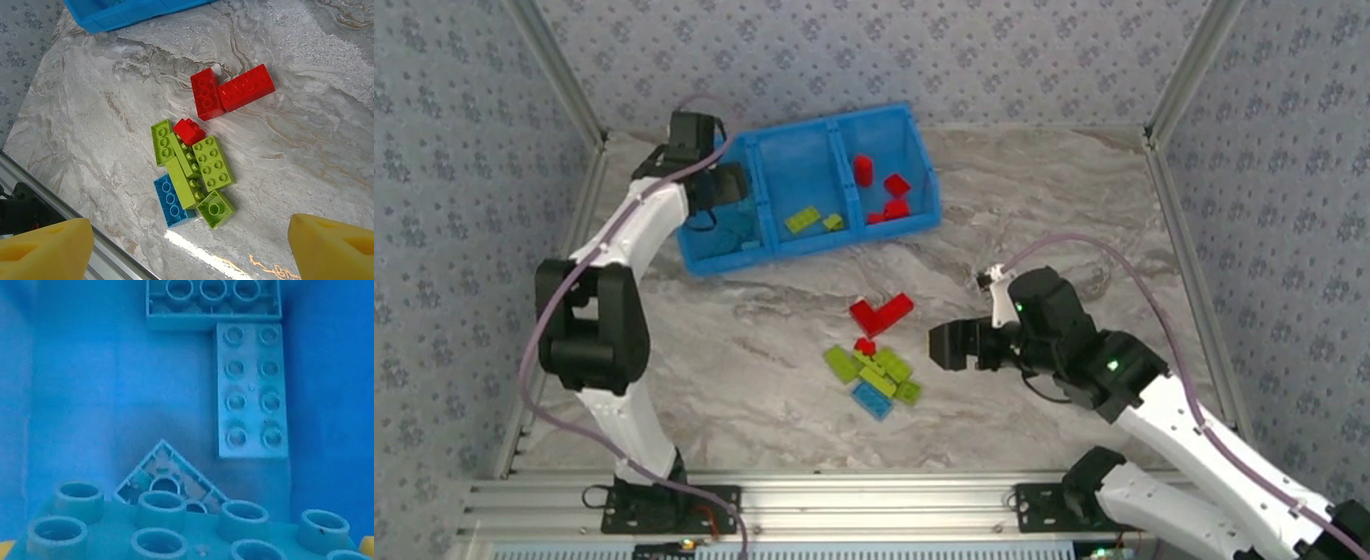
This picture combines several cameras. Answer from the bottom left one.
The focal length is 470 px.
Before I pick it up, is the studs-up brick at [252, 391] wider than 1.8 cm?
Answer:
yes
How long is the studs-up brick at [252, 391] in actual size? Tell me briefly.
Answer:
Estimated 6.3 cm.
